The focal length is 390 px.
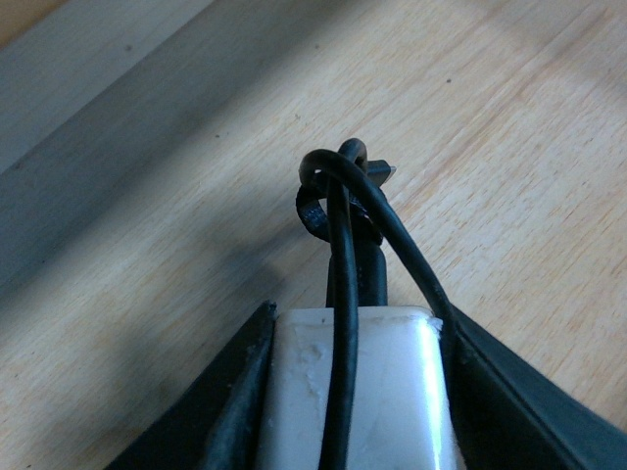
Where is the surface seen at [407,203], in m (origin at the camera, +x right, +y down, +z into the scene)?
(0.037, -0.015, 0.155)

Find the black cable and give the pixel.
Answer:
(338, 236)

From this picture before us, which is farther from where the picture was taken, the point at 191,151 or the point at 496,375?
the point at 191,151

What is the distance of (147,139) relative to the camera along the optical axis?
0.17 m

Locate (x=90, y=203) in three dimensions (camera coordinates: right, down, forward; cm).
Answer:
(-9.3, -1.6, 16.3)

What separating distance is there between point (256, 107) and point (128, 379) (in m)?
0.12

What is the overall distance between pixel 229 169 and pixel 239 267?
4.4 cm

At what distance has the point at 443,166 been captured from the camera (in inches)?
6.27

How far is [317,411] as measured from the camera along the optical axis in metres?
0.07

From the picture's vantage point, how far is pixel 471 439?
0.265 ft

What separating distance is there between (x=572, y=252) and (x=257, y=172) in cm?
12.5

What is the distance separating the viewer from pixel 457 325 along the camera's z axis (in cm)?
8.4

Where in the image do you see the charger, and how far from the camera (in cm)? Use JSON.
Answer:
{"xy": [382, 391], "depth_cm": 7.3}

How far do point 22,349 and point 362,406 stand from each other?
13.5 centimetres

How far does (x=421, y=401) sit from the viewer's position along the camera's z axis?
7.1 cm

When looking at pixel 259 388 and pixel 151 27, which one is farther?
pixel 151 27

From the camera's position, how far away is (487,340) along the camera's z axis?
8.1cm

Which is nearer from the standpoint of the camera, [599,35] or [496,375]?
[496,375]

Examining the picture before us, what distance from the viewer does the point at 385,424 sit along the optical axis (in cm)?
7.0
